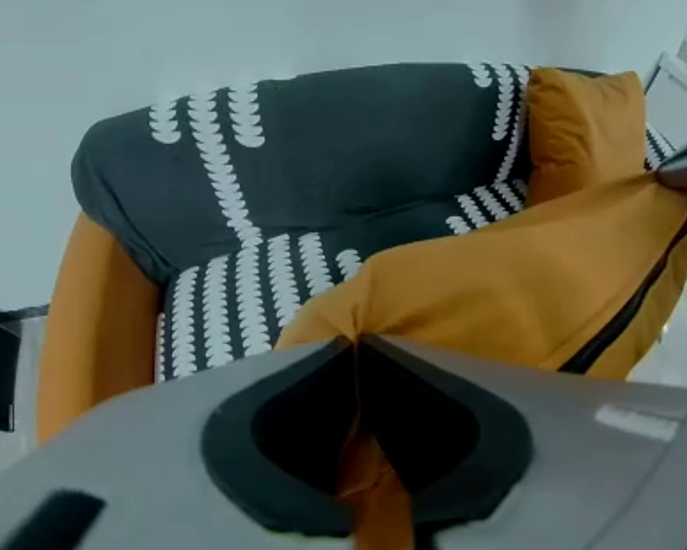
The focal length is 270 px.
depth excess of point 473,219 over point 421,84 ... 19.4 centimeters
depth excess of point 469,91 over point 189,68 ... 10.9 centimeters
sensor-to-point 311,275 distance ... 50.8 centimeters
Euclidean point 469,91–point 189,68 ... 50.9 centimeters
